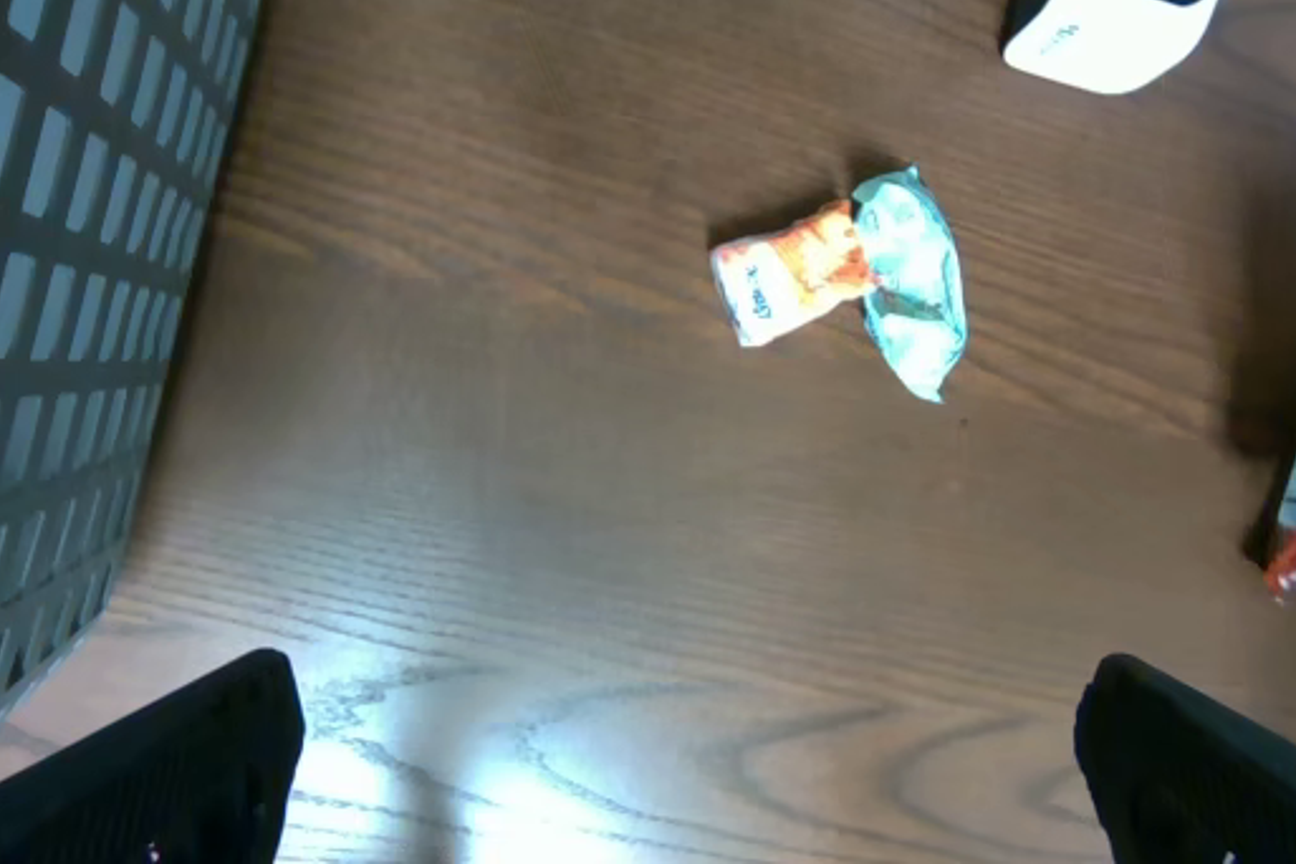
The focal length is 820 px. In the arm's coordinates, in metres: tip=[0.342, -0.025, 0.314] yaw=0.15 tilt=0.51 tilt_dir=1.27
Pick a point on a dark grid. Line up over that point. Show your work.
Dark grid: at (11, 425)
Where the gripper would land: (524, 477)
Error right in the picture ≈ -0.141 m
Error up in the picture ≈ 0.028 m
Picture right, in the arm's axes = (cos(yaw), sin(yaw)) = (cos(0.15), sin(0.15)) = (0.989, 0.149)
Picture up, in the arm's axes = (-sin(yaw), cos(yaw)) = (-0.149, 0.989)
Move = error right * picture right + error up * picture up = -0.141 * (0.989, 0.149) + 0.028 * (-0.149, 0.989) = (-0.144, 0.007) m
Goal = tip + move = (0.342, -0.025) + (-0.144, 0.007) = (0.198, -0.018) m
Distance to move = sqrt((-0.144)^2 + 0.007^2) = 0.144 m
Lined up before moving (within 0.02 m)? 0.144 >= 0.02, so no
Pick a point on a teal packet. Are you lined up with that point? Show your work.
Teal packet: at (915, 299)
Where the gripper would land: (524, 477)
Error right in the picture ≈ 0.190 m
Error up in the picture ≈ 0.091 m
Picture right, in the arm's axes = (cos(yaw), sin(yaw)) = (cos(0.15), sin(0.15)) = (0.989, 0.149)
Picture up, in the arm's axes = (-sin(yaw), cos(yaw)) = (-0.149, 0.989)
Move = error right * picture right + error up * picture up = 0.190 * (0.989, 0.149) + 0.091 * (-0.149, 0.989) = (0.174, 0.118) m
Goal = tip + move = (0.342, -0.025) + (0.174, 0.118) = (0.516, 0.093) m
Distance to move = sqrt(0.174^2 + 0.118^2) = 0.210 m
Lined up (within 0.02 m)? 0.210 >= 0.02, so no
